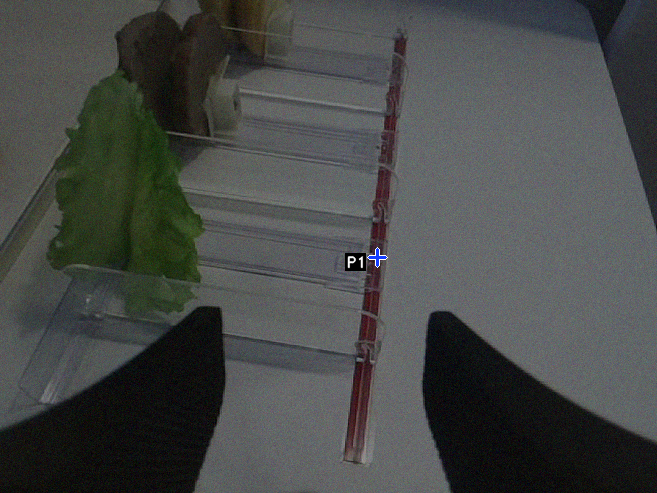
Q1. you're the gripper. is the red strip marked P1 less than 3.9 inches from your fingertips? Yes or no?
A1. No.

